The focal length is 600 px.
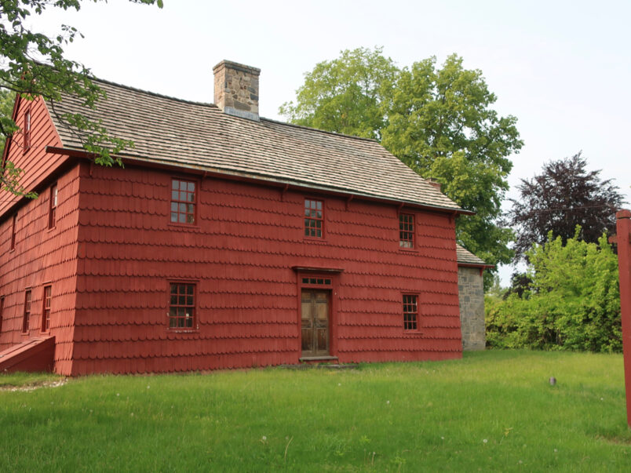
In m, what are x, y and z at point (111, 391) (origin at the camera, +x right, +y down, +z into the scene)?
(-3.34, 2.53, 9.89)

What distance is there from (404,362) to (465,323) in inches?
312

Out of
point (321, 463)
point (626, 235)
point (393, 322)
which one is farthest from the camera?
point (393, 322)

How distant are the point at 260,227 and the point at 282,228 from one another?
0.74m

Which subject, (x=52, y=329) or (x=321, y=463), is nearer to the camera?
(x=321, y=463)

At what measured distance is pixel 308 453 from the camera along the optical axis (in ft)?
22.3

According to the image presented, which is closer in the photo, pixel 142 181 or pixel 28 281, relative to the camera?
pixel 142 181

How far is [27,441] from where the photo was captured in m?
6.73

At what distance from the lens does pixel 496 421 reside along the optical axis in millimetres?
8529

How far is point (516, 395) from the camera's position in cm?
1038

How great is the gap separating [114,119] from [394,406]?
10810 mm

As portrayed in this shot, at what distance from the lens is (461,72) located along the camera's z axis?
101 ft

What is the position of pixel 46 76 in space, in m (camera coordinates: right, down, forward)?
(-4.07, -2.43, 9.17)

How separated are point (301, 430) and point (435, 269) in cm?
1337

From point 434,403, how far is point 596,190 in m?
28.2

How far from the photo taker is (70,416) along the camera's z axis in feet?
26.0

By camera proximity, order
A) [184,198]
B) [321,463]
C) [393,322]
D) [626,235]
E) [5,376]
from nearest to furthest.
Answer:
1. [321,463]
2. [626,235]
3. [5,376]
4. [184,198]
5. [393,322]

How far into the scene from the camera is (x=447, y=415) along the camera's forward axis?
883cm

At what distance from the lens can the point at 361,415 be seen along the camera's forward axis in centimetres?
866

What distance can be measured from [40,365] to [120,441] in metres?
8.07

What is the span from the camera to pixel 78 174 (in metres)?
13.8

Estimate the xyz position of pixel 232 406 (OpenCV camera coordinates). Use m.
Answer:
(-1.22, 2.51, 8.84)

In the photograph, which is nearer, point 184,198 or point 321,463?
point 321,463
